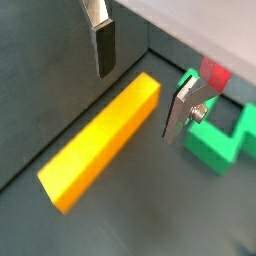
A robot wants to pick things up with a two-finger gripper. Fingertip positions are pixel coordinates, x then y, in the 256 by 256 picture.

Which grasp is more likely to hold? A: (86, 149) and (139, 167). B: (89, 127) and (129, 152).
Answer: B

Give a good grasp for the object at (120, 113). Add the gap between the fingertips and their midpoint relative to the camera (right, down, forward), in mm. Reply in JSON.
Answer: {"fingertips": [[80, 130], [108, 188]], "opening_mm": 88, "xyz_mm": [-46, 30, 230]}

